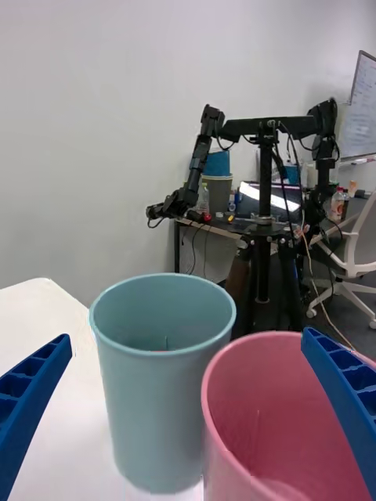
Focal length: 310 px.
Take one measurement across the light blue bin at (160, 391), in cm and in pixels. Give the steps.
Physical size ≈ 26.3 cm
Edges: (127, 477), (171, 273)
Size in pixels = sqrt((171 - 127)^2 + (477 - 273)^2) = 209 px
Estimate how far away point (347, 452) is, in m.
0.30
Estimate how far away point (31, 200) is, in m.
1.29
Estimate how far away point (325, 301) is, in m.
2.39
